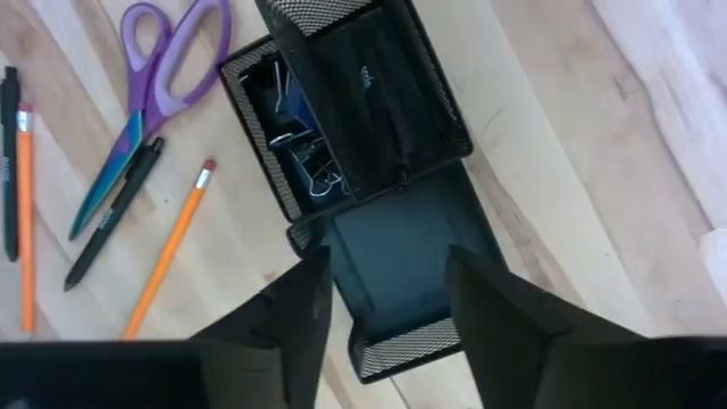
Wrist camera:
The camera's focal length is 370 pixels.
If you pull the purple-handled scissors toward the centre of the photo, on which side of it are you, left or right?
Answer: right
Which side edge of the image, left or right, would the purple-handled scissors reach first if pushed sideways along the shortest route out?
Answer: left
